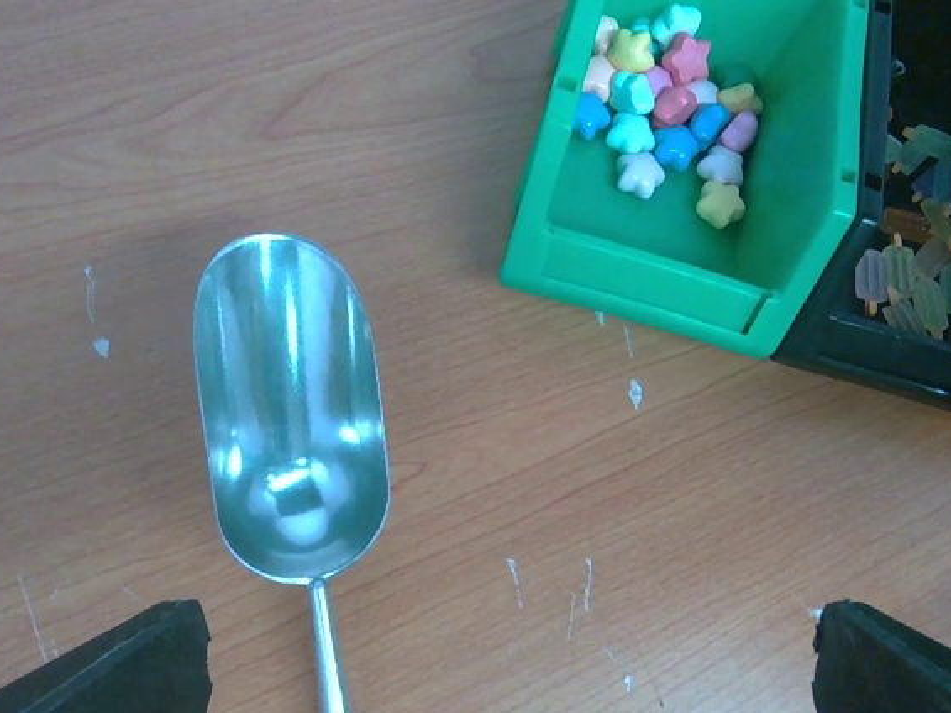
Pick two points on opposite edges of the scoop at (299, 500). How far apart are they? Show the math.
Real size ≈ 5.6 cm
Edges: (216, 511), (388, 489)
Size in the image = √((388 - 216)² + (511 - 489)²) = 173 px
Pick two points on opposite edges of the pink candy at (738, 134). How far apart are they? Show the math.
Real size ≈ 2.2 cm
Edges: (728, 149), (755, 114)
Size in the image = √((755 - 728)² + (149 - 114)²) = 44 px
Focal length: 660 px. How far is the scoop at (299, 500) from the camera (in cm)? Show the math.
Depth = focal length × real size / size in the image = 660 × 5.6 / 173 = 21.4 cm
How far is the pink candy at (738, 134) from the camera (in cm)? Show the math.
Depth = focal length × real size / size in the image = 660 × 2.2 / 44 = 33.0 cm
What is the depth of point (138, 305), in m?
0.262
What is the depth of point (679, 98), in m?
0.315
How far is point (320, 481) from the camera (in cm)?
23.7
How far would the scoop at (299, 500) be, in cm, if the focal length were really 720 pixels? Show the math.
Depth = focal length × real size / size in the image = 720 × 5.6 / 173 = 23.3 cm
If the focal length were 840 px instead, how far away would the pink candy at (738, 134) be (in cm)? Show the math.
Depth = focal length × real size / size in the image = 840 × 2.2 / 44 = 42.0 cm
